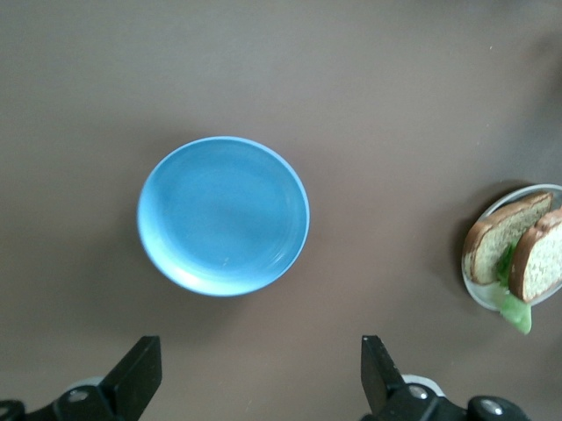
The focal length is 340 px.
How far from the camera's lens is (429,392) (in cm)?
10.3

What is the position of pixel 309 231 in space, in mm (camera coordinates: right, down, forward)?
(33, 22, 450)

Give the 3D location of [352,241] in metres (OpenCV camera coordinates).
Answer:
(0.093, 0.038, 0.465)

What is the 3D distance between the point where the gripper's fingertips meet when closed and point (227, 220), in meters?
0.27

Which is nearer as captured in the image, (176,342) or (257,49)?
(257,49)

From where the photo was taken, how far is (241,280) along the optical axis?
0.44m

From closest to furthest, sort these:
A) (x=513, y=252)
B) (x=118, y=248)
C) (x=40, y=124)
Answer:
(x=40, y=124) → (x=118, y=248) → (x=513, y=252)

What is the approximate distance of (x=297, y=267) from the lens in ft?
1.53

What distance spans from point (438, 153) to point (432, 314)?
0.25 m

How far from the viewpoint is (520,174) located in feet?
1.55

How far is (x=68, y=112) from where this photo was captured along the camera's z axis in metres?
0.36

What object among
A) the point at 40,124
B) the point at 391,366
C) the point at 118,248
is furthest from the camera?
the point at 118,248

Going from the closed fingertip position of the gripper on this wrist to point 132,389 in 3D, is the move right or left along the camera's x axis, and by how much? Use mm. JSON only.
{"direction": "left", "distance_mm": 45}

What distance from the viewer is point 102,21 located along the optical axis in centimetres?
34.2

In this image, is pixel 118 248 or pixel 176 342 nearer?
pixel 118 248

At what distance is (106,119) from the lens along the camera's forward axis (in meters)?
0.37

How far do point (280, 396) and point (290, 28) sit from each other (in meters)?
0.52

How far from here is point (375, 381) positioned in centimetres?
12.5

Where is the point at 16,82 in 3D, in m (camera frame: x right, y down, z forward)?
(-0.275, -0.136, 0.347)

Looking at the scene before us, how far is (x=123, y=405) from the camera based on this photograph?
0.12m

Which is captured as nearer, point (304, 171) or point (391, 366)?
point (391, 366)

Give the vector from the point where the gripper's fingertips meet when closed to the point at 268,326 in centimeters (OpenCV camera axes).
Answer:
(-1.3, 10.0, 32.5)

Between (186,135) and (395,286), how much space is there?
0.36 m

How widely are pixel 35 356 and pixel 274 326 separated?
321 millimetres

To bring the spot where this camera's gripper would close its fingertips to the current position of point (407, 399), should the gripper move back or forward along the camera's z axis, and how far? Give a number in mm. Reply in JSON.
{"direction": "back", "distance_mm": 64}

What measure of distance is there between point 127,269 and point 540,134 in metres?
0.57

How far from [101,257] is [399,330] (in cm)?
43.9
